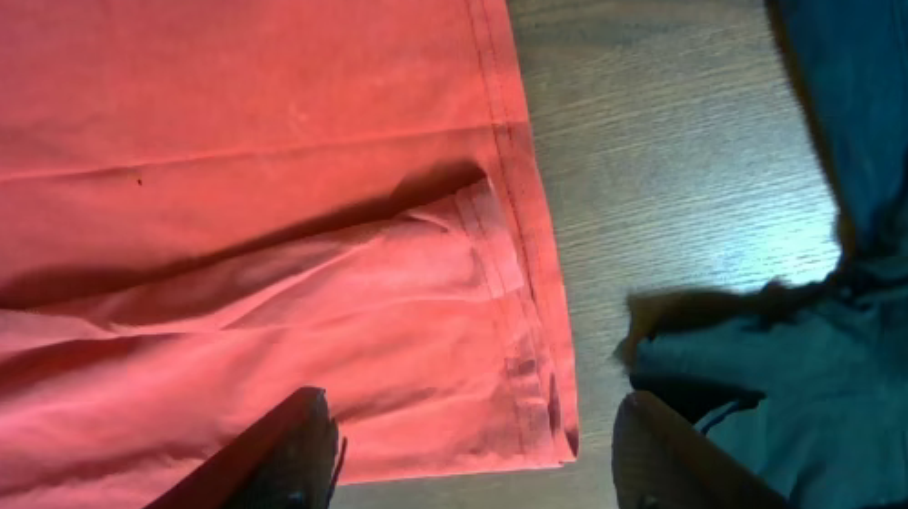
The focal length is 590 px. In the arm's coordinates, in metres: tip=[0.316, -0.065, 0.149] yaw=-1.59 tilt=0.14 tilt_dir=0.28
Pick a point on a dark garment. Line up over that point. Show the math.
Dark garment: at (899, 429)
Spot straight below the gripper: (490, 177)
Offset right in the image ~ 0.188 m
Offset up in the image ~ -0.115 m
Image right, in the arm's axes = (cos(yaw), sin(yaw)) = (cos(-1.59), sin(-1.59)) = (-0.019, -1.000)
Image up, in the arm's axes = (-sin(yaw), cos(yaw)) = (1.000, -0.019)
Move = offset right * image right + offset up * image up = 0.188 * (-0.019, -1.000) + (-0.115) * (1.000, -0.019) = (-0.119, -0.186) m
Goal = tip + move = (0.316, -0.065) + (-0.119, -0.186) = (0.197, -0.251) m
Distance to move = sqrt((-0.119)**2 + (-0.186)**2) = 0.221 m
Already lined up (within 0.02 m)? 0.221 >= 0.02, so no
